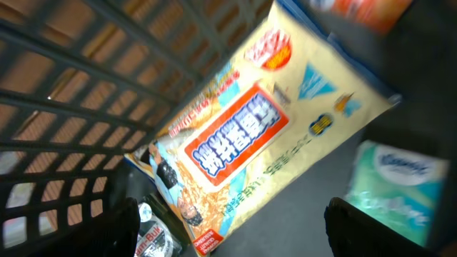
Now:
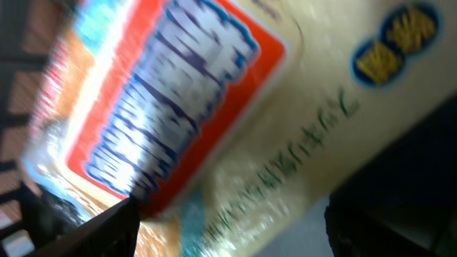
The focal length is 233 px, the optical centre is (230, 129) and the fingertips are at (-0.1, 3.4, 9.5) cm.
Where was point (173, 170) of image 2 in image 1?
[235, 159]
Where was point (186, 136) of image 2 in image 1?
[246, 144]
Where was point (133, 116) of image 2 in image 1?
[227, 133]
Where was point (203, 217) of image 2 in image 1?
[243, 183]
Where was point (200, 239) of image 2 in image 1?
[237, 193]
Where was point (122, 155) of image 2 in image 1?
[214, 149]
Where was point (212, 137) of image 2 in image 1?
[257, 146]
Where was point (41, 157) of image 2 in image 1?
[171, 144]
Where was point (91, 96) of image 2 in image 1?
[211, 121]
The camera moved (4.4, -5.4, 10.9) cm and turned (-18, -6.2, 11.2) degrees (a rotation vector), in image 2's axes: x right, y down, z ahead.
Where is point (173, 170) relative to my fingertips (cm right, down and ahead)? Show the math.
In image 1: (235, 159)
Lens distortion: small
Without the rotation = (235, 159) rotated by (18, 6.2, -11.2) degrees = (259, 81)
Parallax in y = 81 - 170 = -89 px
Pixels from centre = 81 - 129 = -48 px
Depth = (focal length * move down - pixels from centre * move ahead) / parallax = (233 * (-5.4) - (-48) * 10.9) / (-89) = (-1258.2 - (-523.2)) / (-89) = -735 / (-89) = 8.3 cm
Right of the camera = (x - centre x) * depth / focal length = (173 - 230) * 8.3 / 233 = -2.0 cm
Down from the camera = (y - centre y) * depth / focal length = (170 - 129) * 8.3 / 233 = 1.5 cm
Offset = (right, down, depth) - fingertips = (-2.0, 1.5, 8.3) - (-0.1, 3.4, 9.5) = (-1.9, -1.9, -1.2) cm
If I closed now, would that point be between the fingertips? no
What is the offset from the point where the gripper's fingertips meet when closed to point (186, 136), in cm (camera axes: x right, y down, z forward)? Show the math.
In image 1: (246, 144)
Lens distortion: small
Without the rotation = (246, 144) rotated by (18, 6.2, -11.2) degrees = (268, 63)
Parallax in x = 268 - 186 = 82 px
Pixels from centre = 268 - 230 = 38 px
Depth = (focal length * move right - pixels from centre * move ahead) / parallax = (233 * 4.4 - 38 * 10.9) / 82 = (1025.2 - 414.2) / 82 = 611 / 82 = 7.5 cm
Right of the camera = (x - centre x) * depth / focal length = (186 - 230) * 7.5 / 233 = -1.4 cm
Down from the camera = (y - centre y) * depth / focal length = (136 - 129) * 7.5 / 233 = 0.2 cm
Offset = (right, down, depth) - fingertips = (-1.4, 0.2, 7.5) - (-0.1, 3.4, 9.5) = (-1.3, -3.2, -2.0) cm
If I closed now, would that point be between the fingertips? no
